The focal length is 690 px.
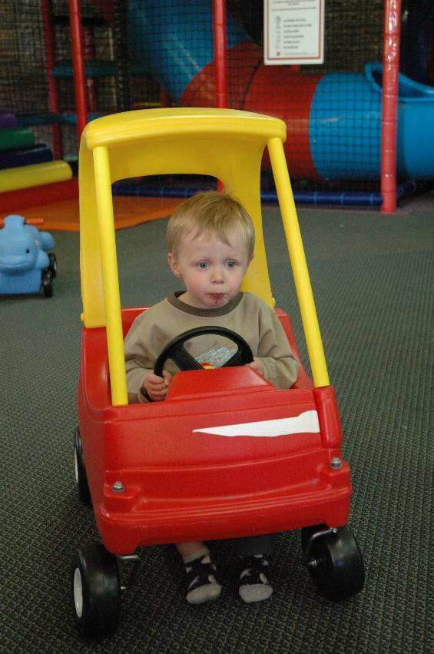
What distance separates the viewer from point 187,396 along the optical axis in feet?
2.81

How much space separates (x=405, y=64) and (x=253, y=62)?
0.91m

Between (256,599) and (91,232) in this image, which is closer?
(256,599)

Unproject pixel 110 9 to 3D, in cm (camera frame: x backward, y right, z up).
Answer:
(-455, -71, 210)

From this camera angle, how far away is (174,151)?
1037mm

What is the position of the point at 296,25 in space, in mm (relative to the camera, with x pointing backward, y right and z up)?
(-3496, 406, 1531)

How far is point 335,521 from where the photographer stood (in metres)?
0.86

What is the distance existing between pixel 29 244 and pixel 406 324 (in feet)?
3.85

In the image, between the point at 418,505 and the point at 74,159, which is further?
the point at 74,159

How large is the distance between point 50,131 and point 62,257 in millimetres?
3339

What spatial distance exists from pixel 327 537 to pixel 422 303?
133 centimetres

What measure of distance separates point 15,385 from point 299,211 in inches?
93.4

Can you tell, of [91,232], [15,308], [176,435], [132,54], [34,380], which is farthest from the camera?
[132,54]

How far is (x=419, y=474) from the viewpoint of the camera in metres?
1.20

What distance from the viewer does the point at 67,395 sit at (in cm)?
154

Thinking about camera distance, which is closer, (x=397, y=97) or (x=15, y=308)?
(x=15, y=308)

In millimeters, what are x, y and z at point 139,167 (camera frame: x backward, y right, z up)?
(-1056, -119, 244)

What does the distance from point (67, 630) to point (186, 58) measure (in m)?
3.60

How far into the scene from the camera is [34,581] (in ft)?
3.16

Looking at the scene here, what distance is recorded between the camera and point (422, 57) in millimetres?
3979

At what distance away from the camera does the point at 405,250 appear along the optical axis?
108 inches

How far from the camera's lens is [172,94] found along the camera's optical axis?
4086 millimetres

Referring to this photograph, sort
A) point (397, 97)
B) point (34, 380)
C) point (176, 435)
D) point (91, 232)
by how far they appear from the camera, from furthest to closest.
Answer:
point (397, 97) > point (34, 380) > point (91, 232) > point (176, 435)
